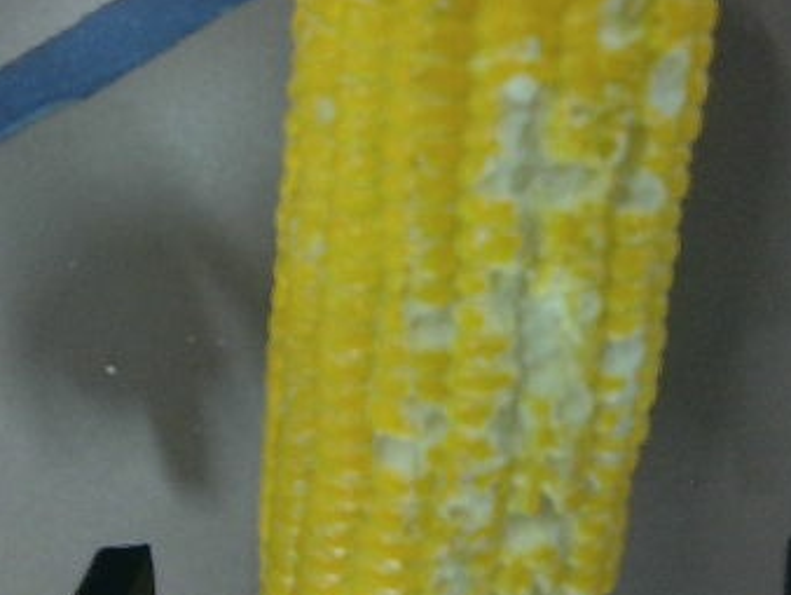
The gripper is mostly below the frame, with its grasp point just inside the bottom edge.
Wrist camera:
1. In your own frame, how far and which ways do you need to move to touch the corn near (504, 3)? In cm, please. Number only. Count right and up and forward as positive.
0.1, 8.1, -3.5
